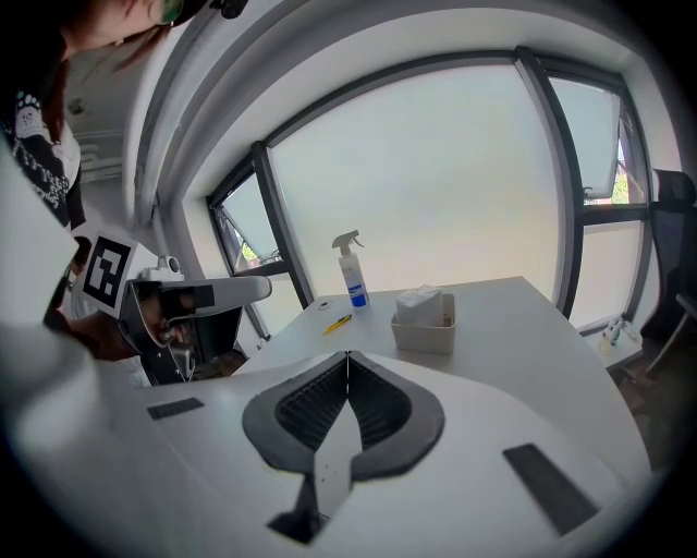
Which is nearer in depth, the spot at (413, 241) or the container at (423, 335)?
Answer:
Of the spot at (413, 241) and the container at (423, 335), the shallower in depth is the container at (423, 335).
What's the range from the camera to the spot at (258, 153)?
Answer:
Relative to the camera, the spot at (258, 153) sits at a depth of 0.857 m.
How far does the camera sit from the spot at (459, 241)?
Answer:
Relative to the camera, the spot at (459, 241) sits at a depth of 0.721 m.
Does the camera see the spot at (464, 326) from a shorter distance than the spot at (271, 256)? Reply YES or NO.
Answer:
YES
what is distance between the spot at (303, 150) and the container at (423, 335)
Answer:
The actual distance between the spot at (303, 150) and the container at (423, 335) is close to 1.125 m.
